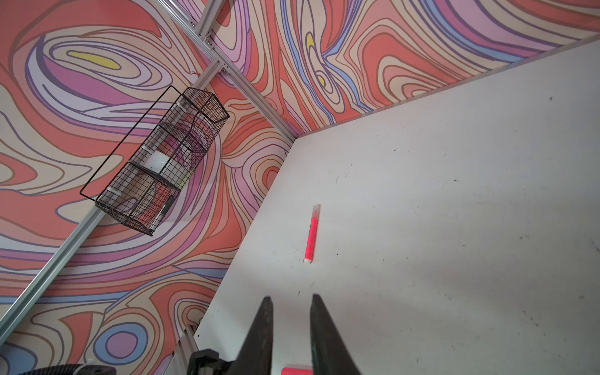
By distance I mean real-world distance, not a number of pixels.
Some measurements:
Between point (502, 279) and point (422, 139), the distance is 10.2 in.
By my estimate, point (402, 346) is 10.4 in from the camera.
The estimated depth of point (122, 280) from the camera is 22.3 in.
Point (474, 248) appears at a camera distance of 10.5 in.
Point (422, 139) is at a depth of 16.3 in.
